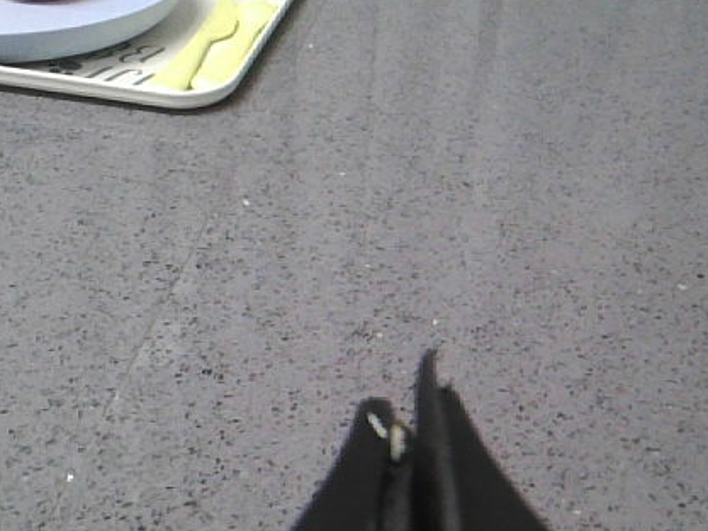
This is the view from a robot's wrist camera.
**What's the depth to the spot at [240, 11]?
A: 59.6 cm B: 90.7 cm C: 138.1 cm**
A

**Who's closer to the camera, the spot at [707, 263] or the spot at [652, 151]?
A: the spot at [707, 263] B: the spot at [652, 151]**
A

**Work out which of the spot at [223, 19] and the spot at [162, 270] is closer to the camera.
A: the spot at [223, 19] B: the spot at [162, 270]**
B

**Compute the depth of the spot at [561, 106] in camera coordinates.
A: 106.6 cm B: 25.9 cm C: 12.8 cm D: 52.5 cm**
D

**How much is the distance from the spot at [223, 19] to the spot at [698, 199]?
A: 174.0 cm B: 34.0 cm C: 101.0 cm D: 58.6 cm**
B

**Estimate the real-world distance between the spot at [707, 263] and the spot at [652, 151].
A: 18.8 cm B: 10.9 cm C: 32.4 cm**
B

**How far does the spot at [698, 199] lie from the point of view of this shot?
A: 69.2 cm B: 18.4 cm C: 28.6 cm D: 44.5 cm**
D

